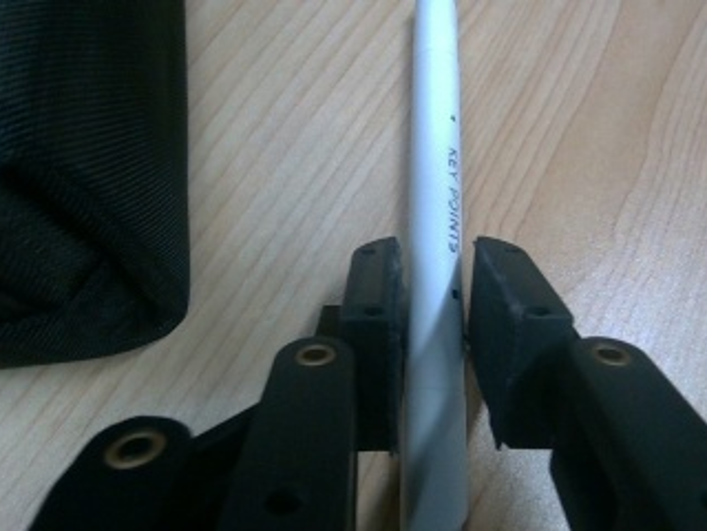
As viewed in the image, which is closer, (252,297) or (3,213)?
(3,213)

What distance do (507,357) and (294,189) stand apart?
0.074m

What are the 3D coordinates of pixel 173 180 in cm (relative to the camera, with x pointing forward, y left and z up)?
(10.5, 3.8, 1.8)

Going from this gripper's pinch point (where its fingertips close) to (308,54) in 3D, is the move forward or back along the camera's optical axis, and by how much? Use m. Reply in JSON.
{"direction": "forward", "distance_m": 0.034}

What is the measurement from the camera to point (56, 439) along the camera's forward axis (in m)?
0.106

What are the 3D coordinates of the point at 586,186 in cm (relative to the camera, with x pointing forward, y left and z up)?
(12.3, -6.2, 2.1)

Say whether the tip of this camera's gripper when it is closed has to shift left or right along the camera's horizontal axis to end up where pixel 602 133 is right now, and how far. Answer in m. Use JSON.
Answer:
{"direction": "right", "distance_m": 0.051}

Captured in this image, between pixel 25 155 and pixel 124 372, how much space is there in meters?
0.060

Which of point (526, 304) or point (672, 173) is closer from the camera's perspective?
point (526, 304)

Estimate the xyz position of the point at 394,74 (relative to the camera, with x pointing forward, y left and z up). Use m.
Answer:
(0.141, -0.012, 0.057)

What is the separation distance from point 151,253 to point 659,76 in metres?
0.147

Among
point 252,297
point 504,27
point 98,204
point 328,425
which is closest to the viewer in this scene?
point 328,425

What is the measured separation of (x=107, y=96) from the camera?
84mm

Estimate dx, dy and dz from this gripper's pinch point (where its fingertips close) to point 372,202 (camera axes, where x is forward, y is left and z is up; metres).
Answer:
(0.012, 0.014, 0.024)

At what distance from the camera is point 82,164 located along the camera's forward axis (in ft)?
0.244

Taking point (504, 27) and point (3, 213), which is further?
point (504, 27)

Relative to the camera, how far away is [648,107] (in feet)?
0.432

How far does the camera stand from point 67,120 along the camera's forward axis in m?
0.073

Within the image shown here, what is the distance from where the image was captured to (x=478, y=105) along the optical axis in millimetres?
135

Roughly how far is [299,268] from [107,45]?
58 mm

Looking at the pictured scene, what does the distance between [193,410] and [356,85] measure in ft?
0.319

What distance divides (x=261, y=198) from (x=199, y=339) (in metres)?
0.039

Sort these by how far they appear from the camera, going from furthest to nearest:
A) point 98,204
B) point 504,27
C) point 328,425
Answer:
point 504,27 > point 98,204 > point 328,425

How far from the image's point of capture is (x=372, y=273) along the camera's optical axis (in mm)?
87

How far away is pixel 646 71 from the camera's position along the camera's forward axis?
0.137 meters

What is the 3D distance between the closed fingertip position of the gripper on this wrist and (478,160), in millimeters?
42

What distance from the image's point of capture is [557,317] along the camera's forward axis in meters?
0.070
